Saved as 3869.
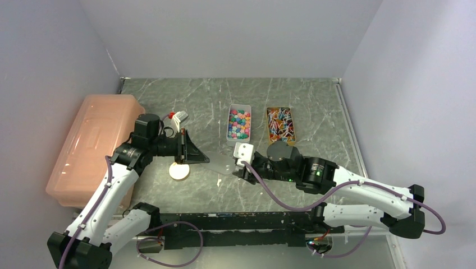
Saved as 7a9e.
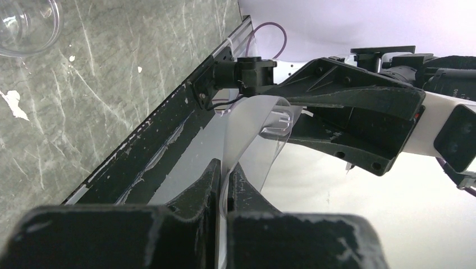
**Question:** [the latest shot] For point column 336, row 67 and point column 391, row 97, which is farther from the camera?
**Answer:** point column 336, row 67

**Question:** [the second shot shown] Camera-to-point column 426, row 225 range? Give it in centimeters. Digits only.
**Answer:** 128.1

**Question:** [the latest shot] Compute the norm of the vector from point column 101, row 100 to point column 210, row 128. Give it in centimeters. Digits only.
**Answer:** 29.0

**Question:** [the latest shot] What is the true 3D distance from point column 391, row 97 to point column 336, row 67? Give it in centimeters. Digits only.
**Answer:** 5.7

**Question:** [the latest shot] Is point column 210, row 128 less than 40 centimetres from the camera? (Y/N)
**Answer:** N

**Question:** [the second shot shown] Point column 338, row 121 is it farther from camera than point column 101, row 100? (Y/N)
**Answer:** N

